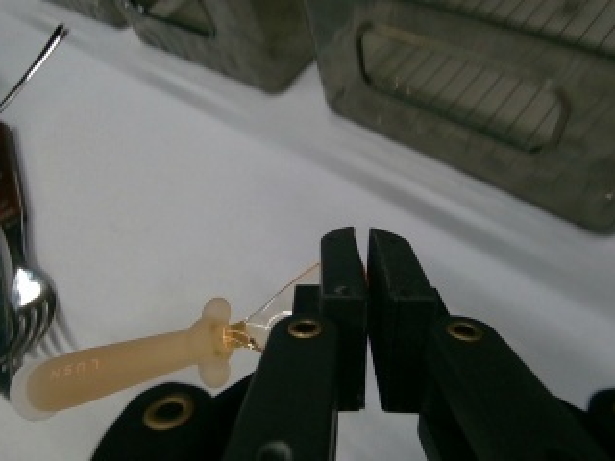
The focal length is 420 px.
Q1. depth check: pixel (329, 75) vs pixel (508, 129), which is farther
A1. pixel (329, 75)

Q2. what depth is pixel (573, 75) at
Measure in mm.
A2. around 119 mm

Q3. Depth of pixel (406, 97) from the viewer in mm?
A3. around 177 mm

